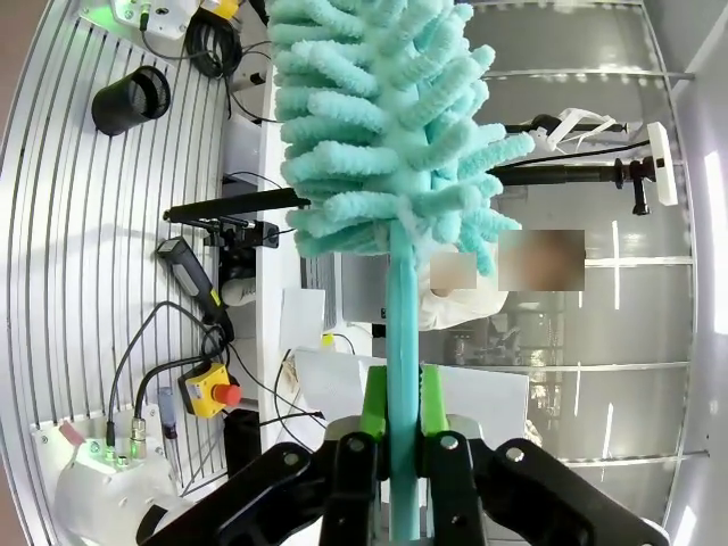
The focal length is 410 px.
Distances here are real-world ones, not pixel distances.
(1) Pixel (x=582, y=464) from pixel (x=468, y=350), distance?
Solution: Around 1.13 m.
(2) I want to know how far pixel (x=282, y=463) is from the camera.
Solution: Estimated at 0.10 m.
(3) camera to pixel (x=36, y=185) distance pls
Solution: Pixel (x=36, y=185) sits about 0.41 m away.
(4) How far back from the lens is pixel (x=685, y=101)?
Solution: Estimated at 1.86 m.
